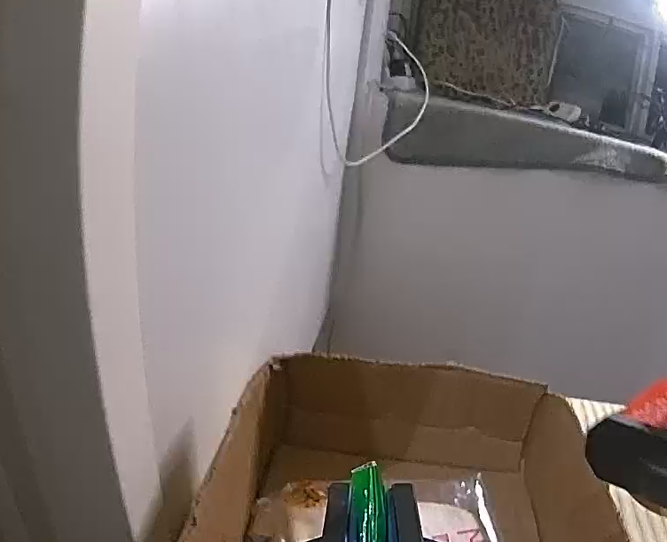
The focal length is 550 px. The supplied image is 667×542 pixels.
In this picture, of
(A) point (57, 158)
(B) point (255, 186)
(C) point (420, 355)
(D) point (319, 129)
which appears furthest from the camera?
(C) point (420, 355)

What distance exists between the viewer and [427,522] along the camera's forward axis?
19.6 cm

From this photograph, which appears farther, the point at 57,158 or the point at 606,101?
the point at 606,101

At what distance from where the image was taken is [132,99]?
0.522 ft

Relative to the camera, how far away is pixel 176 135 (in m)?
0.209

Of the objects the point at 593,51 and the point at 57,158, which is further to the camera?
the point at 593,51

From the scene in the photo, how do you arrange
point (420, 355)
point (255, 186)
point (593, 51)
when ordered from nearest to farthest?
point (255, 186), point (420, 355), point (593, 51)

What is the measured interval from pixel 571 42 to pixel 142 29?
142.4 centimetres

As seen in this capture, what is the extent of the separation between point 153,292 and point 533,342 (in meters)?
0.736

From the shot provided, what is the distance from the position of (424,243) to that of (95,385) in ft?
2.226

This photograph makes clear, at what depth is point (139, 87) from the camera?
16.8cm

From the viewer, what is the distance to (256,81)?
307 mm

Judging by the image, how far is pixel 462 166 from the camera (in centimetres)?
75.4

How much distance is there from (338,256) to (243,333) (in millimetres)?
475

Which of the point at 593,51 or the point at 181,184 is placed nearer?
the point at 181,184

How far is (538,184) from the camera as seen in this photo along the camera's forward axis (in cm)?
74.1

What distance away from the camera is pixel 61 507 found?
0.186 m

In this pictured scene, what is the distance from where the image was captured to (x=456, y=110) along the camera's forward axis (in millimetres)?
730

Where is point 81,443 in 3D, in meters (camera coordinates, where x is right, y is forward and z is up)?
(-0.089, 0.170, -0.057)

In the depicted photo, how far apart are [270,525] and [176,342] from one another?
103 mm

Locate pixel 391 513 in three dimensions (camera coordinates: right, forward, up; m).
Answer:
(0.012, 0.103, -0.049)

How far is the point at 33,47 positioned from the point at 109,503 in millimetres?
157

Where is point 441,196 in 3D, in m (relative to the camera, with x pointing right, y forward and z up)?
(0.153, 0.773, 0.109)
